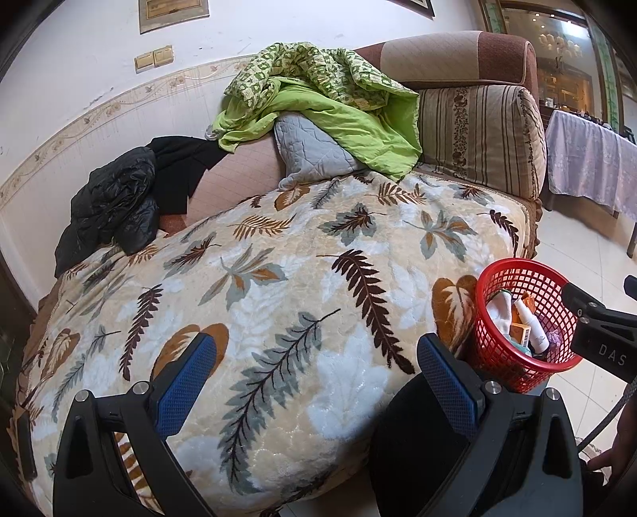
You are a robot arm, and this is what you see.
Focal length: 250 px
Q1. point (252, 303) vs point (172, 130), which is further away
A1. point (172, 130)

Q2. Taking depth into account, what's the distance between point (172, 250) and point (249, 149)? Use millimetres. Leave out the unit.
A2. 451

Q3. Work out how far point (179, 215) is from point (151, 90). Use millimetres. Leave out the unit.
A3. 607

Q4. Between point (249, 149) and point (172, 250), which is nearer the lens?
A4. point (172, 250)

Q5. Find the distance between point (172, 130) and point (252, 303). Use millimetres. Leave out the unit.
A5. 910

